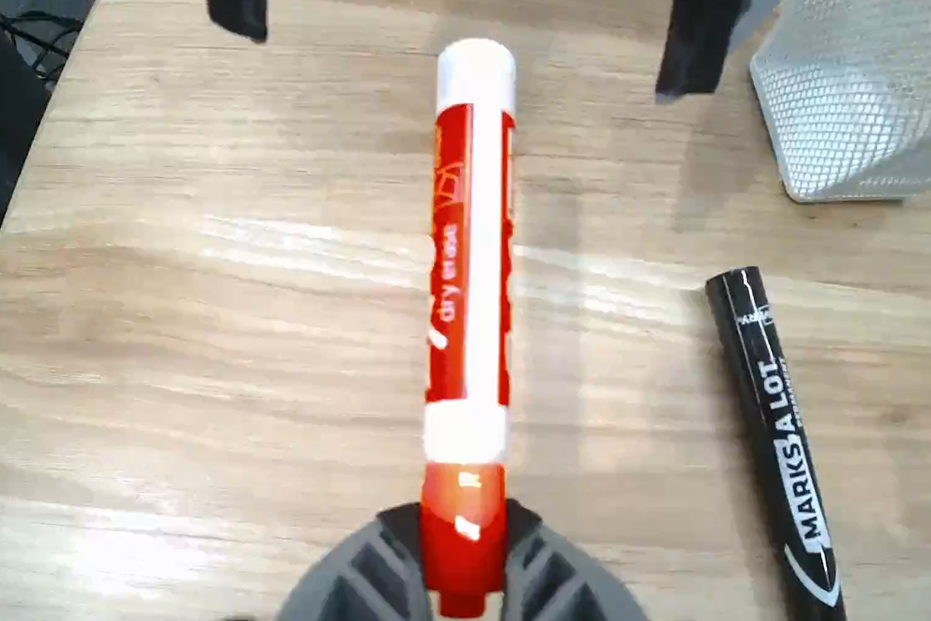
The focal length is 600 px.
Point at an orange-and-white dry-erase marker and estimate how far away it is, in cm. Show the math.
Pixel: (476, 71)
Edges: (461, 617), (473, 39)
Span in the image = √((473 − 461)² + (617 − 39)²) = 578 px
Physical span ≈ 11.9 cm
Distance from the camera = focal length × physical span / span in the image = 600 × 11.9 / 578 = 12.4 cm
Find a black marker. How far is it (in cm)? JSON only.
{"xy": [739, 300], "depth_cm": 20.0}
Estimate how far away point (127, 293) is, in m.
0.194
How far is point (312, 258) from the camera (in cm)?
20.3
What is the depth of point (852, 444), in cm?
21.2
